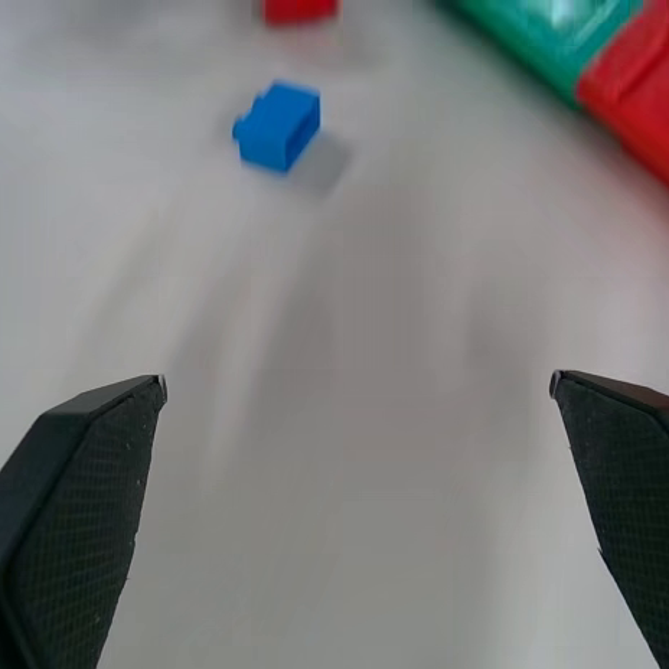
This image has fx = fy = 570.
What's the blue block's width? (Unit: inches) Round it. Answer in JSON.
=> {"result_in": 1}
